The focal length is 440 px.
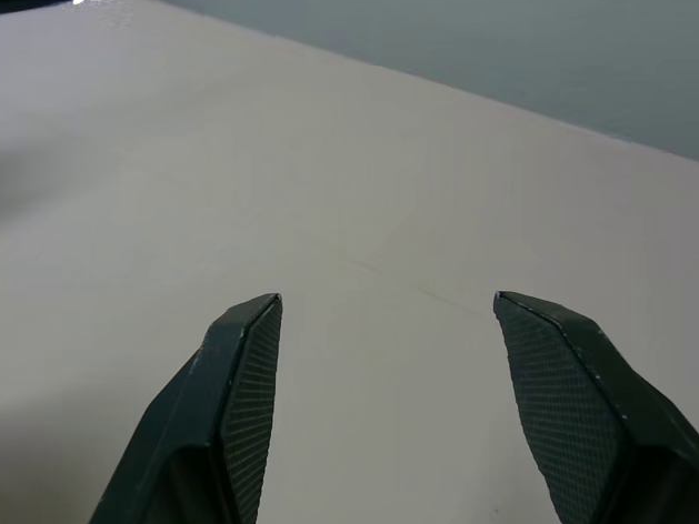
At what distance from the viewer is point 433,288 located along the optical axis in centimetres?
32.2

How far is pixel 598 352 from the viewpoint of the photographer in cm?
7.0

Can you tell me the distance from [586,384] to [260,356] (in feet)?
0.175

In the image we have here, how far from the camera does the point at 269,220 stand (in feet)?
1.201

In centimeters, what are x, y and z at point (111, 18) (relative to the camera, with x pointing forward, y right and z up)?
(78.2, -43.6, 44.7)

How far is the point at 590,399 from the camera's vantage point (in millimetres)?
66

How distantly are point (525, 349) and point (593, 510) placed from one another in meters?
0.030

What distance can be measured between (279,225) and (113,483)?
31.3 cm

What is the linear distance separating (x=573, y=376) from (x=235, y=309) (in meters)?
0.062

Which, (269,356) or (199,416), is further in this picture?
(269,356)

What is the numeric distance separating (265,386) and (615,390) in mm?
57

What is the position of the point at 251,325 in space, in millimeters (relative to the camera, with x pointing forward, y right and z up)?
(78, -18, -11)

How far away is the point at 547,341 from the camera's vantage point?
0.258 feet

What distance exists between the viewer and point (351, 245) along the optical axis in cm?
35.2

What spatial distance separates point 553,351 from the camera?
0.076 meters

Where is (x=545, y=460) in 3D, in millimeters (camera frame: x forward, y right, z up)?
(79, 35, -36)

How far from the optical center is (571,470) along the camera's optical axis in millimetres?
70

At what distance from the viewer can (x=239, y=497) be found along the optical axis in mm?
66
